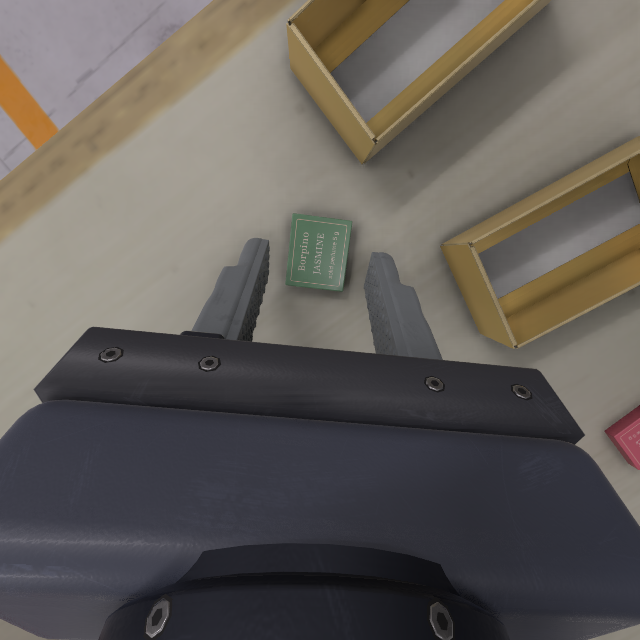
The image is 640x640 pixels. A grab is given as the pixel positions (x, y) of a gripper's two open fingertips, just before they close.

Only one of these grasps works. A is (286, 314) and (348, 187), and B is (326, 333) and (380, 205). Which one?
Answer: A

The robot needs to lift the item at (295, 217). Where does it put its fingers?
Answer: [[268, 250], [367, 257]]

